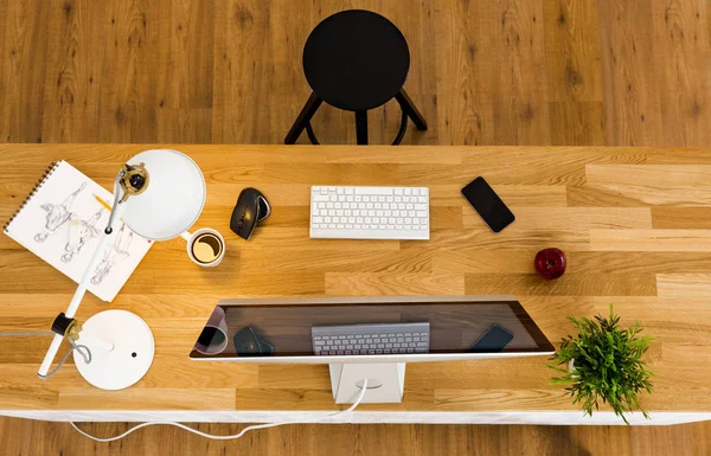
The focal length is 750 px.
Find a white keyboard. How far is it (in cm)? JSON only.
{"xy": [370, 212], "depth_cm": 185.0}
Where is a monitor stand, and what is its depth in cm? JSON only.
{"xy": [376, 380], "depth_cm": 171.3}
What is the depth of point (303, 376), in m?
1.766
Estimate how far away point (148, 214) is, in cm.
142.0
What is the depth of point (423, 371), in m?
1.772
